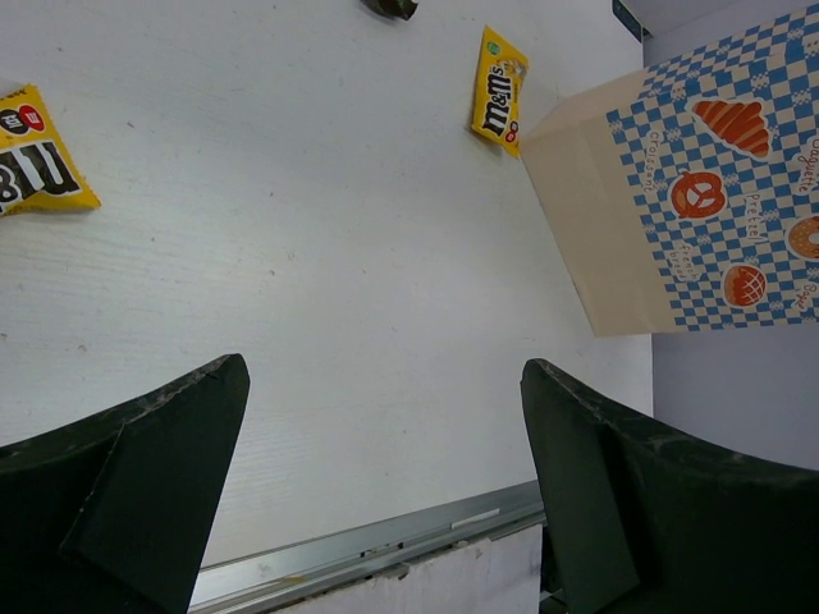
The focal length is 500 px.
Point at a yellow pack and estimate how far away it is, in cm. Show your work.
Pixel: (41, 179)
Endpoints: (41, 99), (50, 210)
Size in pixels = sqrt((50 - 41)^2 + (210 - 99)^2) = 111 px
Actual size: about 5.6 cm
Depth = focal length * actual size / size in pixels = 500 * 5.6 / 111 = 25.2 cm
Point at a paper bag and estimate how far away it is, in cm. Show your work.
Pixel: (678, 195)
Endpoints: (669, 63), (687, 328)
Size in pixels = sqrt((687 - 669)^2 + (328 - 63)^2) = 266 px
Actual size: about 27.2 cm
Depth = focal length * actual size / size in pixels = 500 * 27.2 / 266 = 51.1 cm
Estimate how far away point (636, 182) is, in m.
0.49
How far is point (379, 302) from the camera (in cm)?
41.4
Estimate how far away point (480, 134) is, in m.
0.52
